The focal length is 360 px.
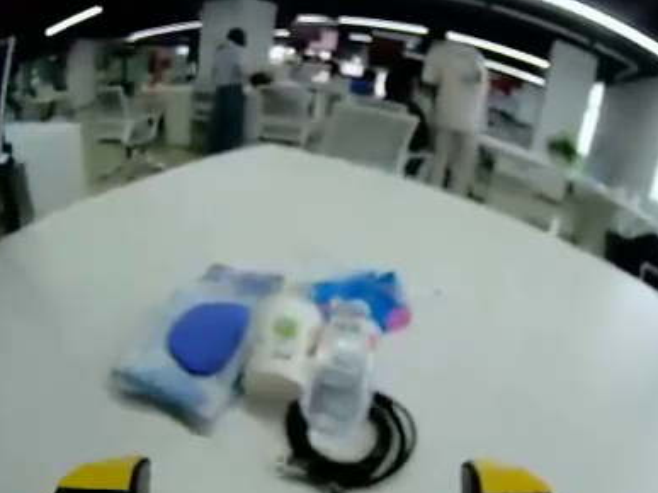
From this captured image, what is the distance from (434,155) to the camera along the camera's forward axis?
2.65m

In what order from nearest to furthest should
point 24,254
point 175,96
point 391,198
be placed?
point 24,254
point 391,198
point 175,96

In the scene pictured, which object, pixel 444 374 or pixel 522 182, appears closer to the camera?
pixel 444 374

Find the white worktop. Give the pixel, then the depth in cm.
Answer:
[556, 368], 40.0 cm

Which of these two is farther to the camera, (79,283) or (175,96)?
(175,96)

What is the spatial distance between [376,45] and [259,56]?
9.950 ft

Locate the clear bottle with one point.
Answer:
[340, 373]

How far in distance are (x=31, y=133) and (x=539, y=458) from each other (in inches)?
97.98

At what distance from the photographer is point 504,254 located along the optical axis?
695 mm

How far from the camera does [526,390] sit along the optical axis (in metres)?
0.36

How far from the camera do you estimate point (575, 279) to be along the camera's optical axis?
66.3cm

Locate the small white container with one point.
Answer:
(284, 344)

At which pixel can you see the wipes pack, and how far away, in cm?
(186, 344), 33.1 cm

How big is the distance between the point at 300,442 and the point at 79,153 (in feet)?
7.23

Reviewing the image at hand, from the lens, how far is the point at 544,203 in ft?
11.46

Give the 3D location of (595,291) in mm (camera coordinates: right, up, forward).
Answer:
(595, -70, 638)

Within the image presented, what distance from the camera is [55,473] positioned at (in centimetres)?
18.4

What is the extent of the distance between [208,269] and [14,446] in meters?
0.34

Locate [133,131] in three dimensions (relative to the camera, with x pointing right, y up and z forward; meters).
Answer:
(-1.758, 1.135, 2.879)

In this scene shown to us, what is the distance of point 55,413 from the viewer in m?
0.23

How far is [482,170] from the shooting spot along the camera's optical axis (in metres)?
2.77
